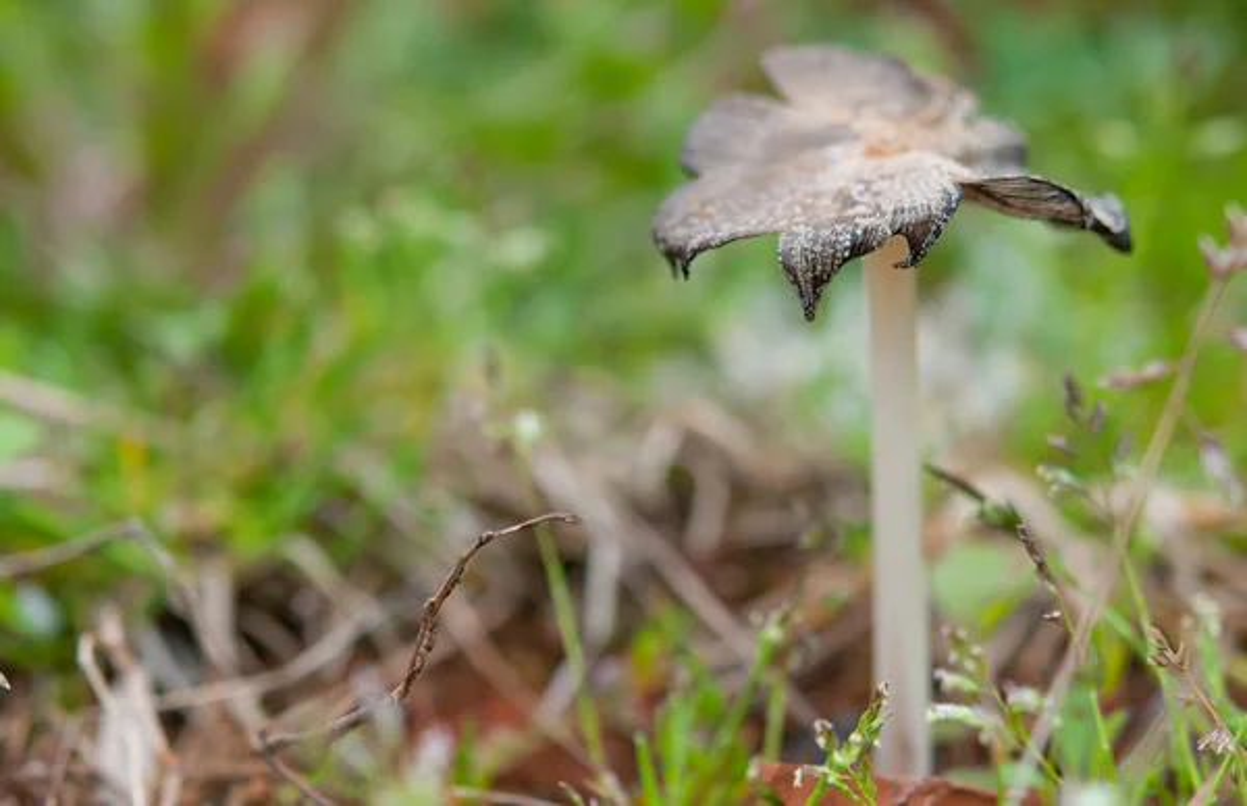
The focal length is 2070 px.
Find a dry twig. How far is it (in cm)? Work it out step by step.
Location: (412, 663)
Edge pixels: (283, 775), (549, 514)
Size in pixels = √((549 − 283)² + (775 − 514)²) = 373 px
Physical size ≈ 4.1 cm
Depth = focal length × physical size / size in pixels = 2070 × 4.1 / 373 = 22.8 cm
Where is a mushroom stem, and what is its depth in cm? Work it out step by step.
Location: (898, 516)
Edge pixels: (890, 242), (907, 773)
Size in pixels = √((907 − 890)² + (773 − 242)²) = 531 px
Physical size ≈ 6.3 cm
Depth = focal length × physical size / size in pixels = 2070 × 6.3 / 531 = 24.6 cm
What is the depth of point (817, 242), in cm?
21.4
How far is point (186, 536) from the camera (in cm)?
30.7
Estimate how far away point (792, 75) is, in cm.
25.4
